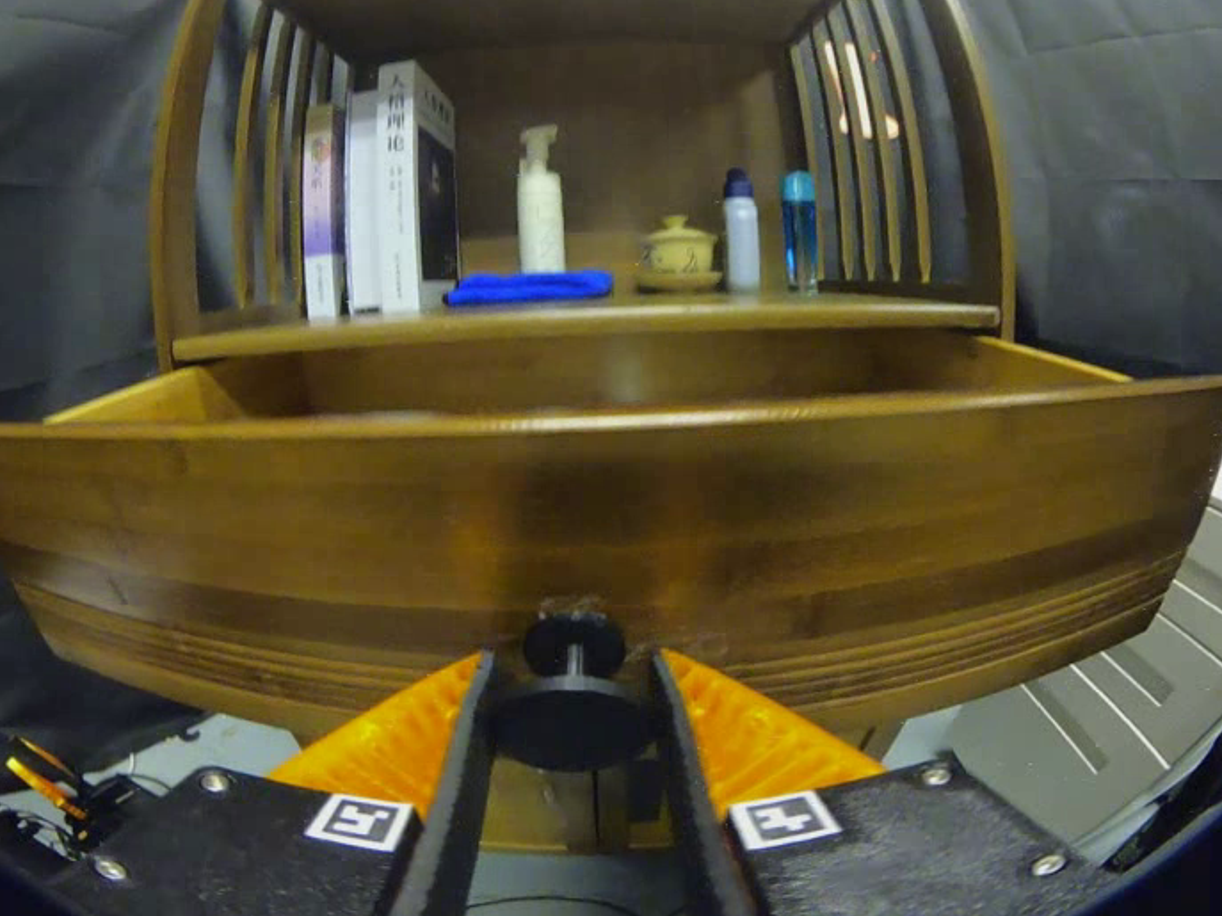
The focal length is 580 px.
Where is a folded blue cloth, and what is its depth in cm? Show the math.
Pixel: (529, 289)
Opposite edges: (450, 290), (612, 284)
Apparent span = √((612 - 450)² + (290 - 284)²) = 162 px
Physical span ≈ 14.1 cm
Distance = focal length × physical span / apparent span = 580 × 14.1 / 162 = 50.5 cm
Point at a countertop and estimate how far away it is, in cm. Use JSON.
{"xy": [838, 313], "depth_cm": 29.1}
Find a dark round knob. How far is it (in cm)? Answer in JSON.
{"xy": [573, 694], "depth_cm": 11.1}
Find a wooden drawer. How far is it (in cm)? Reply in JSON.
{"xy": [591, 507], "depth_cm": 14.1}
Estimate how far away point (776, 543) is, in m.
0.143
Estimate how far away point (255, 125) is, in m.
0.370
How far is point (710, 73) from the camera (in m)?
0.563
